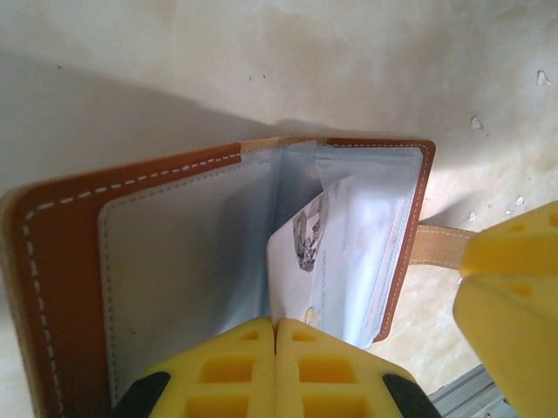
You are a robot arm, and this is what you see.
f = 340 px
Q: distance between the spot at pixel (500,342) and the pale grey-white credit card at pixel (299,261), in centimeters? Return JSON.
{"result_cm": 5.3}

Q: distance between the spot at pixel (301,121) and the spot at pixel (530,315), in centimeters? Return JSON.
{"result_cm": 8.1}

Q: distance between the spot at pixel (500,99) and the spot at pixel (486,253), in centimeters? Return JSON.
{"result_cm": 10.1}

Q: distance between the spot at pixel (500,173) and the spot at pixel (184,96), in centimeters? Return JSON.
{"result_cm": 17.7}

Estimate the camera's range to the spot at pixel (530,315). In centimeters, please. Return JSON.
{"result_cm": 7.2}

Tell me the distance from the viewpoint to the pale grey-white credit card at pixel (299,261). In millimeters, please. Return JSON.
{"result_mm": 100}

